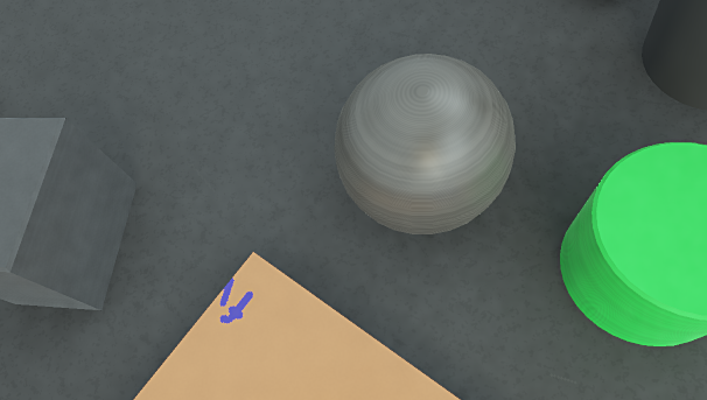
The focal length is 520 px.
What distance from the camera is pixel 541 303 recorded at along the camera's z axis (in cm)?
16.3

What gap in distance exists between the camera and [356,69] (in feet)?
0.697

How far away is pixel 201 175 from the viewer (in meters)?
0.199

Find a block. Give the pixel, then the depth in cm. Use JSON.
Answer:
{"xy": [27, 215], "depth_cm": 14.6}

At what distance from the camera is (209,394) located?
151 mm

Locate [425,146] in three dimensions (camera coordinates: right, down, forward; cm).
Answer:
(1.8, -1.4, 13.4)

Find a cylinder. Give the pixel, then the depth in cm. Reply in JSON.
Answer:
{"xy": [683, 245], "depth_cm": 13.0}

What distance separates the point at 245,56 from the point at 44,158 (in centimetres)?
9.7

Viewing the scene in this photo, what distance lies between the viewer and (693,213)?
13.3cm

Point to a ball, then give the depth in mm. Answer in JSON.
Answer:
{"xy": [425, 144], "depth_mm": 134}

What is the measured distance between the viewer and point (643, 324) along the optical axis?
13.9cm

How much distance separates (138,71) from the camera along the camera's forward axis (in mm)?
227

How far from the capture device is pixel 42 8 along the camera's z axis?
0.252 m

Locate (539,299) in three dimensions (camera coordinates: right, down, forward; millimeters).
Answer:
(59, 32, 164)
